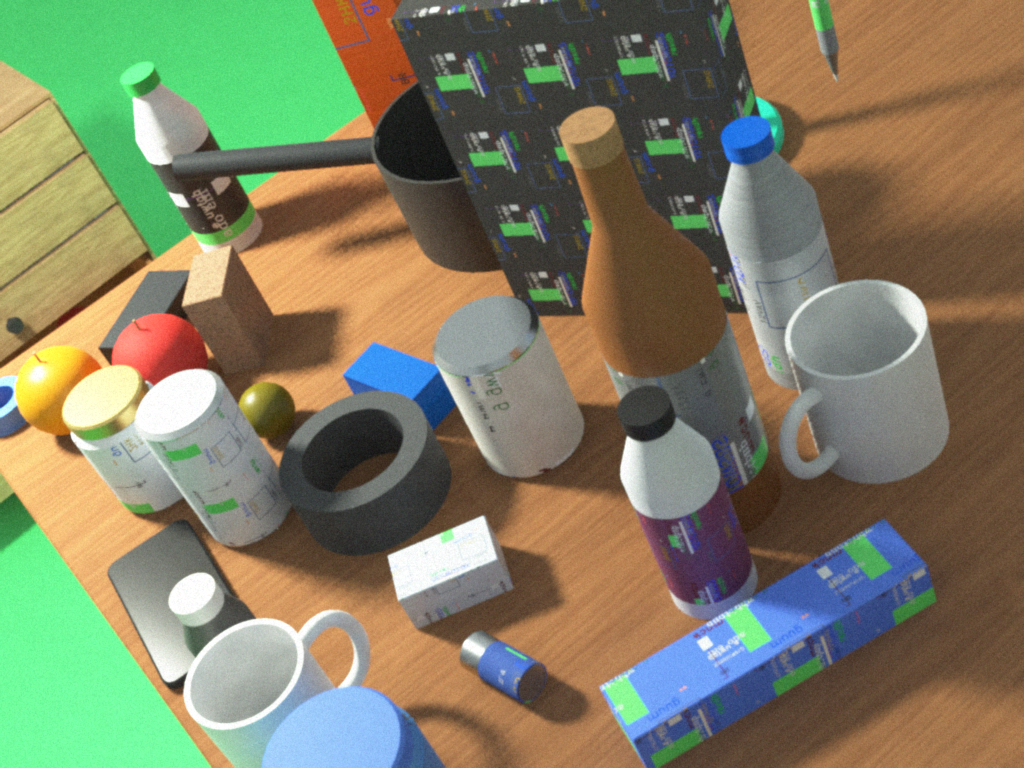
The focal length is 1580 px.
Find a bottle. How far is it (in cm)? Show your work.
Position in the image: (184, 133)
Opposite edges: (132, 67), (241, 249)
Size in pixels = √((241 - 132)² + (249 - 67)²) = 212 px
Physical size ≈ 18.4 cm
Depth = focal length × physical size / size in pixels = 1580 × 18.4 / 212 = 137.1 cm
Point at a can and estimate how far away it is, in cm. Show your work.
Position in the image: (213, 457)
Opposite edges: (163, 381), (266, 536)
Size in pixels = √((266 - 163)² + (536 - 381)²) = 186 px
Physical size ≈ 13.2 cm
Depth = focal length × physical size / size in pixels = 1580 × 13.2 / 186 = 112.1 cm
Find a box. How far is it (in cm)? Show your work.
Position in the image: (769, 643)
Opposite edges: (623, 730), (916, 555)
Size in pixels = √((916 - 623)² + (730 - 555)²) = 341 px
Physical size ≈ 19.3 cm
Depth = focal length × physical size / size in pixels = 1580 × 19.3 / 341 = 89.4 cm
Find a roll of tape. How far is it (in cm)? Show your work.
Position in the image: (380, 500)
Opposite edges: (299, 516), (432, 430)
Size in pixels = √((432 - 299)² + (516 - 430)²) = 158 px
Physical size ≈ 10.8 cm
Depth = focal length × physical size / size in pixels = 1580 × 10.8 / 158 = 108.0 cm
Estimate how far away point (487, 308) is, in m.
1.048
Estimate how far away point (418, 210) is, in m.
1.233
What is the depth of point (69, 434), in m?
1.290
